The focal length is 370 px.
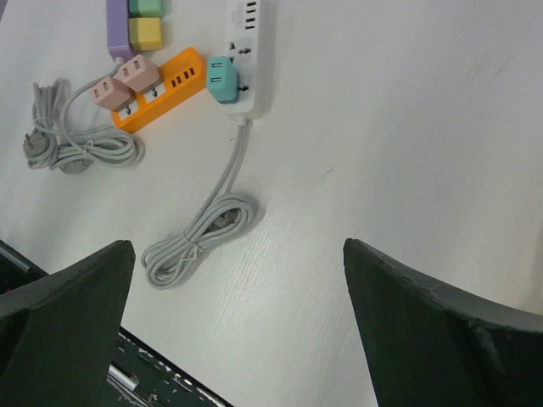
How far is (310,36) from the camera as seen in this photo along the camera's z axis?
466mm

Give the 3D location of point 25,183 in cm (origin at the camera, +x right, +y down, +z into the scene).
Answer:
(-43.7, -3.5, 61.1)

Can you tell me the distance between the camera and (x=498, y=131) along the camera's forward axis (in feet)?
1.27

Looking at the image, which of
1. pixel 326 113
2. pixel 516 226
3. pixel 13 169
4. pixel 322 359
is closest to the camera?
pixel 516 226

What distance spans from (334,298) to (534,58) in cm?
31.6

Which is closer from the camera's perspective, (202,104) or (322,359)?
(322,359)

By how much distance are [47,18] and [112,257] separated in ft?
2.39

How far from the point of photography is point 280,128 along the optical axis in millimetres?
465

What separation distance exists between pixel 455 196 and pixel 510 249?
7.0 cm

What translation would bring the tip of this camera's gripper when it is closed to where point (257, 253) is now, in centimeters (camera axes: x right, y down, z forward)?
(-0.4, 4.5, 30.7)

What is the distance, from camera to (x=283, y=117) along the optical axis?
46.5cm

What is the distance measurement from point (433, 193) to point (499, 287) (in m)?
0.11

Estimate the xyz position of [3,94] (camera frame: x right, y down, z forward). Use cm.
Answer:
(-51.5, -21.0, 65.9)

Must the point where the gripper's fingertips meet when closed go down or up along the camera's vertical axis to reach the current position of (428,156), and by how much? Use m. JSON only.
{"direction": "up", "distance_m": 0.068}

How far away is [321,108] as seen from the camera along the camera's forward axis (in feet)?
1.48

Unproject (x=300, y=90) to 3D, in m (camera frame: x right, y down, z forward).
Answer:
(0.035, -0.141, 0.462)

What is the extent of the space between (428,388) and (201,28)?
0.55 metres

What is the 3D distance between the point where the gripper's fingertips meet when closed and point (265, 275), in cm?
30.9

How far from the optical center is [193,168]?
0.50m

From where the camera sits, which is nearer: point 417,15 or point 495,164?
point 495,164

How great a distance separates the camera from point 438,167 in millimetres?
401

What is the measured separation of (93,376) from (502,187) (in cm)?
39.9

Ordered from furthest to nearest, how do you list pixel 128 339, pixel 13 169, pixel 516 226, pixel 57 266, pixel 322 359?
pixel 13 169, pixel 57 266, pixel 128 339, pixel 322 359, pixel 516 226

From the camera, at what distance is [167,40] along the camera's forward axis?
0.54m

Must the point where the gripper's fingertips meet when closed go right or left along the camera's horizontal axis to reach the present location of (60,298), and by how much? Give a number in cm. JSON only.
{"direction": "left", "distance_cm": 3.7}

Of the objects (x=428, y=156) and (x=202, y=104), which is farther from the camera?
(x=202, y=104)

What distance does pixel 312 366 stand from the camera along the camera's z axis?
418 mm
